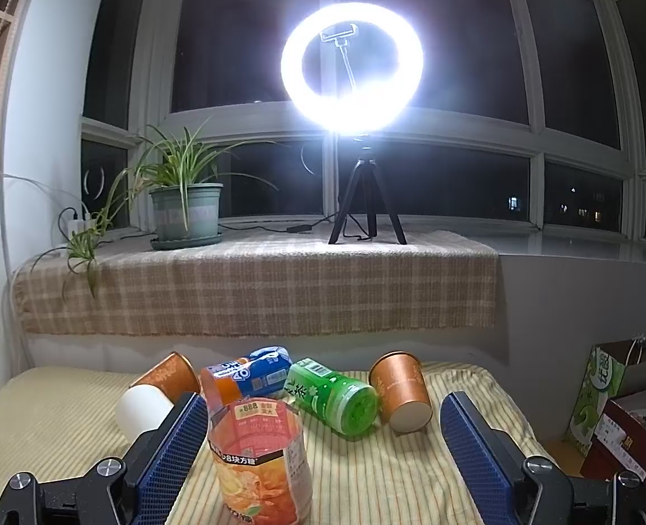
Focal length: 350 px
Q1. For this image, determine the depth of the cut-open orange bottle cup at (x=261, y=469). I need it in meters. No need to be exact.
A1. Roughly 0.21 meters

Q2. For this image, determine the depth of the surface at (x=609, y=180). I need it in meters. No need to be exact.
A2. Roughly 1.27 meters

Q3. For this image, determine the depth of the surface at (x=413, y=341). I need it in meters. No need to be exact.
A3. Roughly 0.55 meters

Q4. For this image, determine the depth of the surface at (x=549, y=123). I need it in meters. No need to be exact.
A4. Roughly 1.22 meters

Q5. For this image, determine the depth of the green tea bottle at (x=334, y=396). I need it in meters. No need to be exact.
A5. Roughly 0.36 meters

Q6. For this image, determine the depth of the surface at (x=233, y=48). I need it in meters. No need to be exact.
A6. Roughly 1.16 meters

